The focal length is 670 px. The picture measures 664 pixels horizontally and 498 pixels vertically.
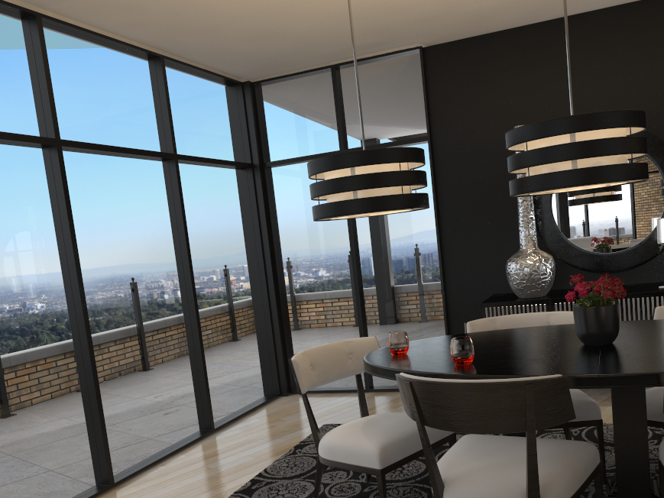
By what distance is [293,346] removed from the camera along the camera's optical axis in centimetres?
599

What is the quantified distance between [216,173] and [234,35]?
1175 millimetres

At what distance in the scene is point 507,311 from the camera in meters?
4.70

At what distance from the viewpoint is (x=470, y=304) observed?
540cm

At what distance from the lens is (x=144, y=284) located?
4501 millimetres

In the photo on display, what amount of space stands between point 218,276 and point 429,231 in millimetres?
1725

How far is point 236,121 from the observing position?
5.85 m

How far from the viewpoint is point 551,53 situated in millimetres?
5104

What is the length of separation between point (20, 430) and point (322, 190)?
6.67 feet

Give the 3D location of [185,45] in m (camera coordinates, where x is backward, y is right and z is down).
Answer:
(-4.76, -0.99, -1.37)

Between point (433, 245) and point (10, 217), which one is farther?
point (433, 245)

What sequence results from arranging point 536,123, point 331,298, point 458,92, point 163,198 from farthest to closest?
point 331,298
point 458,92
point 163,198
point 536,123

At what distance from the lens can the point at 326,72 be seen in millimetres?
5757

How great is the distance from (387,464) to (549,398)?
35.2 inches

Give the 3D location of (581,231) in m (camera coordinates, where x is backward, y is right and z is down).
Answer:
(-5.05, 1.86, -0.13)

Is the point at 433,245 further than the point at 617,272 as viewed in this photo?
Yes

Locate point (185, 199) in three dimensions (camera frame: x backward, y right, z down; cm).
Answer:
(-504, -108, -36)

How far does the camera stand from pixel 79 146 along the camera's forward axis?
13.3 ft

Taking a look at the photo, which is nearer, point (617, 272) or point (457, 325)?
point (617, 272)

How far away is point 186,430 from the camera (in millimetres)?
4709

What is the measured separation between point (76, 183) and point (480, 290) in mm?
3077

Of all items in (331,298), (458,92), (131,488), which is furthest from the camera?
(331,298)

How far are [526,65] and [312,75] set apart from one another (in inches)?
68.1
